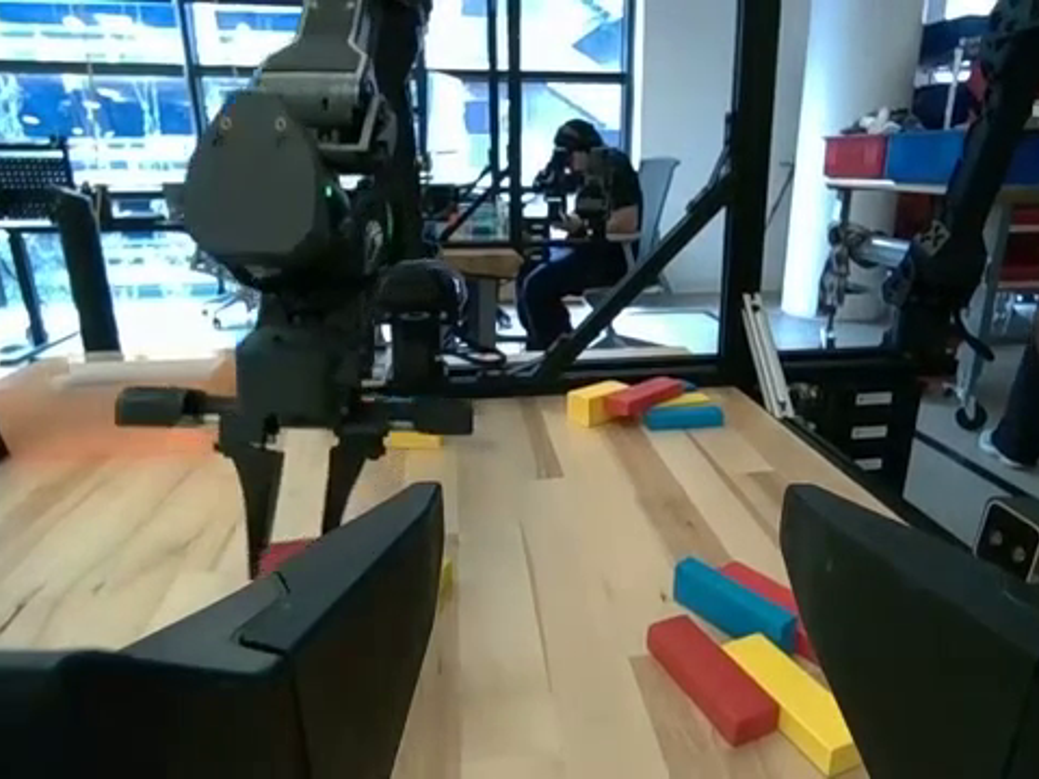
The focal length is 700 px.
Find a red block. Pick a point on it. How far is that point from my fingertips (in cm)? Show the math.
Where the fingertips would meet: pixel (618, 519), depth ≈ 11.0 cm
Red block: pixel (713, 680), depth ≈ 32.5 cm
Forward = object depth - fingertip depth = 32.5 - 11.0 = 21.5 cm
Right of the fingertips ≈ 6.4 cm
Down from the fingertips ≈ 11.3 cm
Total distance = sqrt(forward^2 + right^2 + down^2) = sqrt(21.5^2 + 6.4^2 + 11.3^2) = 25.1 cm
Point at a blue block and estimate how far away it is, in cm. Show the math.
Location: (743, 615)
Edge pixels: (676, 576), (792, 643)
Size in pixels = sqrt((792 - 676)^2 + (643 - 576)^2) = 134 px
Real size ≈ 7.3 cm
Distance from the camera = focal length * real size / size in pixels = 700 * 7.3 / 134 = 38.1 cm
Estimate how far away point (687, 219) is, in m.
0.765
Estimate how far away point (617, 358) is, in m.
0.827
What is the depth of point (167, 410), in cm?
35.3
